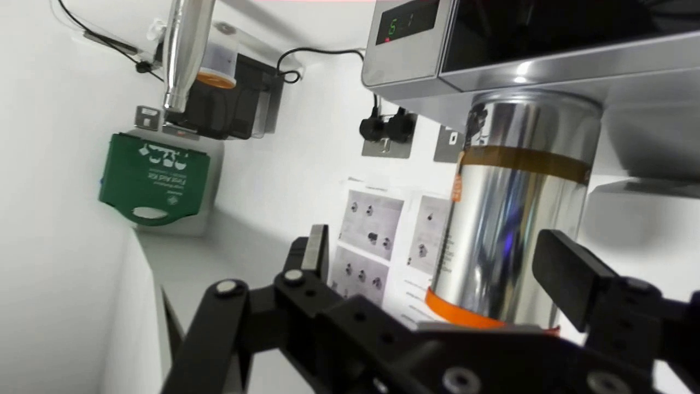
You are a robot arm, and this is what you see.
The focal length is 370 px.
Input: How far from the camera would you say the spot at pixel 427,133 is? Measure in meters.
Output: 0.65 meters
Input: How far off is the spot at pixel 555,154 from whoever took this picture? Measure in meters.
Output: 0.19 meters
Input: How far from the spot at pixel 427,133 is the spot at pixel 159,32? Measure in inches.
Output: 34 inches
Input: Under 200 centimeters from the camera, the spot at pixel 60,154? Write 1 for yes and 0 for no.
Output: 1
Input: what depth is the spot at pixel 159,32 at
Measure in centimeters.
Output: 106 centimeters
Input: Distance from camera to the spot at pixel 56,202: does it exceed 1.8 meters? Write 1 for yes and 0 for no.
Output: 0
